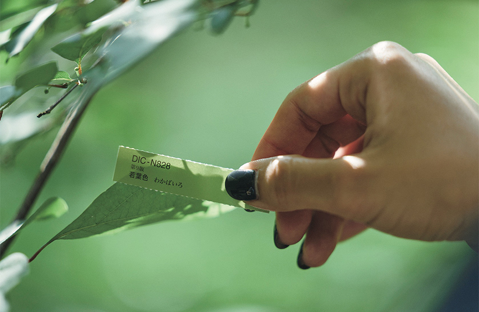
How long is the pale green paper strip @ (x=174, y=176)?
A) 0.10 m
B) 0.04 m
C) 0.07 m
Answer: C)
Could a parallel gripper set to 0.03 m close around the pale green paper strip @ (x=174, y=176)?
A) Yes
B) No
Answer: A)
Longest visible extent of the green leaf @ (x=135, y=212)?
A) 0.08 m
B) 0.13 m
Answer: A)
Along the viewing direction, how far away is the pale green paper strip @ (x=174, y=176)?
A) 0.17 m
B) 0.27 m
Answer: A)
